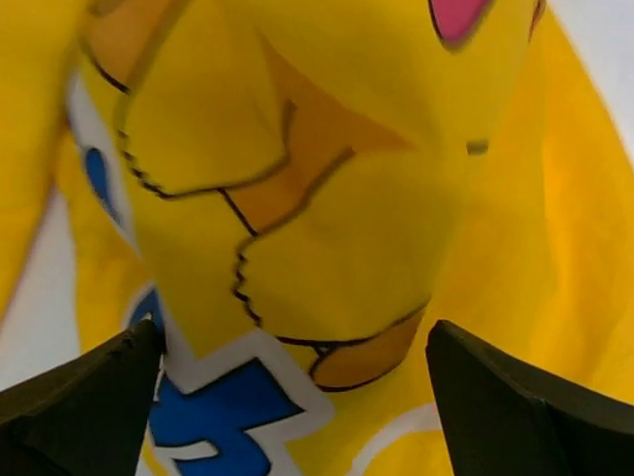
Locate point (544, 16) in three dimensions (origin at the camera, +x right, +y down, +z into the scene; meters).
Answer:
(0.086, -0.083, 0.188)

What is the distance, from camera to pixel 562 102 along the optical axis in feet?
0.635

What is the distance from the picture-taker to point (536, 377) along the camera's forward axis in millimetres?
97

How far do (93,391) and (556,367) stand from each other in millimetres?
192

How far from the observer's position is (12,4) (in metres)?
0.197

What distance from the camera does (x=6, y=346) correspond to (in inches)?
9.69

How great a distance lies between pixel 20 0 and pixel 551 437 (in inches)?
9.32

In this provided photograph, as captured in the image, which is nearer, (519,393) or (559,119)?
(519,393)

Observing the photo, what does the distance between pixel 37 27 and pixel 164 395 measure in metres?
0.160

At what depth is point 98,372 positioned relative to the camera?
0.326 feet

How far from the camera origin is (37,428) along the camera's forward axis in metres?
0.076

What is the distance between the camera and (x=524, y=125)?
0.190 m

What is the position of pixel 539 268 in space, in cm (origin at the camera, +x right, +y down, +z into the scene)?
(9.2, 1.3, 20.3)

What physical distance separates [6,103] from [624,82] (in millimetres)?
256

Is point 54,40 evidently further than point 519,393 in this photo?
Yes

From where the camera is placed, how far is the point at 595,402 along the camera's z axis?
83mm
